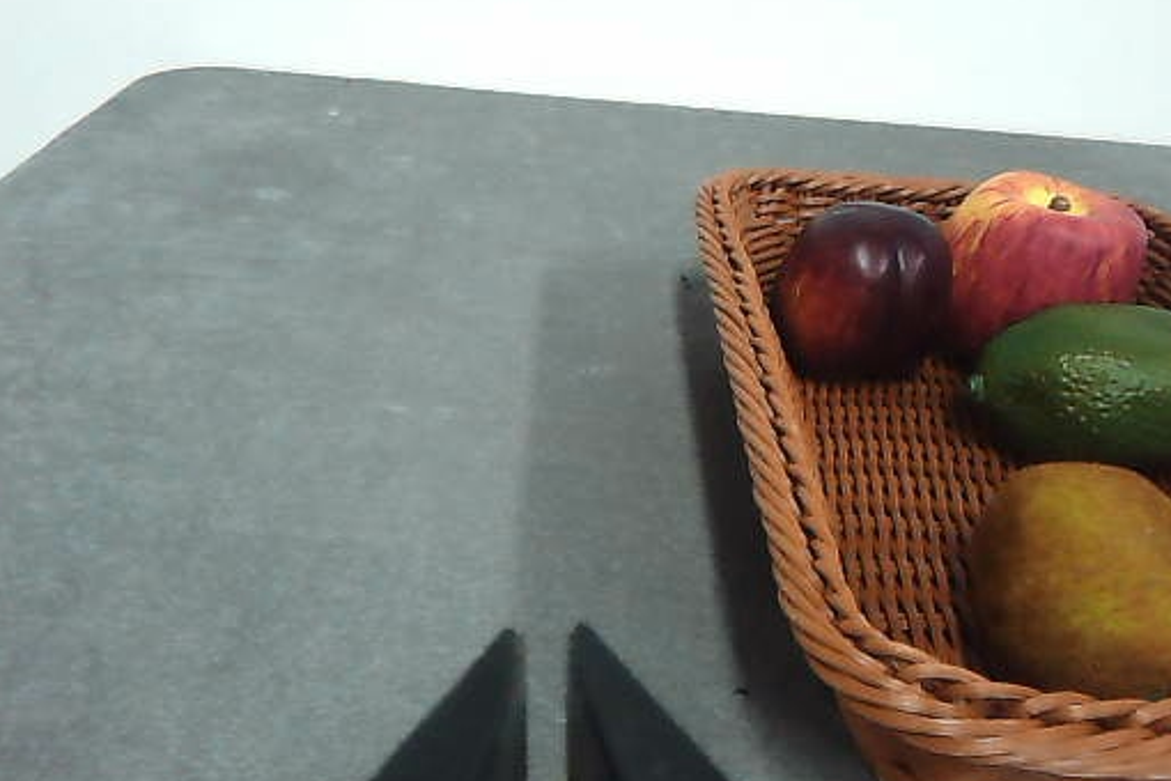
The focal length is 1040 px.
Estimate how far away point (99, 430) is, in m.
0.350
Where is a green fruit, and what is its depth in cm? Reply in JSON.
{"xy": [1110, 382], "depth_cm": 32.2}
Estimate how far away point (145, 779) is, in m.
0.238
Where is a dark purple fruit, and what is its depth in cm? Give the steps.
Location: (862, 290)
Edge pixels: (862, 203), (862, 380)
Size in the image = 380 - 203 = 177 px
Physical size ~ 6.4 cm
Distance from the camera = focal length * physical size / size in the image = 1040 * 6.4 / 177 = 37.6 cm
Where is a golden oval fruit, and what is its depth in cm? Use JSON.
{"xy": [1100, 582], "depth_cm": 24.1}
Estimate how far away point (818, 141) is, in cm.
67.6
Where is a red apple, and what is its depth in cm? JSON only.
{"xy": [1038, 249], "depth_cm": 36.0}
